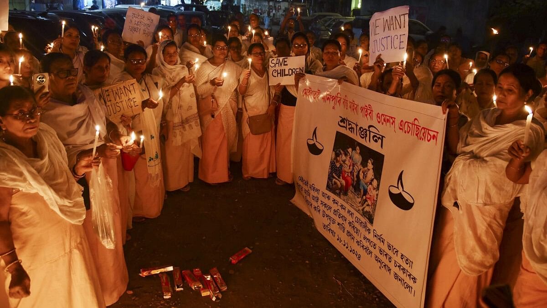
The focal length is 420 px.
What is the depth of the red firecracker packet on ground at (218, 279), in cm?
368.8
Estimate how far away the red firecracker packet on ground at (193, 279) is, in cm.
365.0
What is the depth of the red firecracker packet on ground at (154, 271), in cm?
376.6
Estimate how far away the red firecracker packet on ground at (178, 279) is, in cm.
365.4
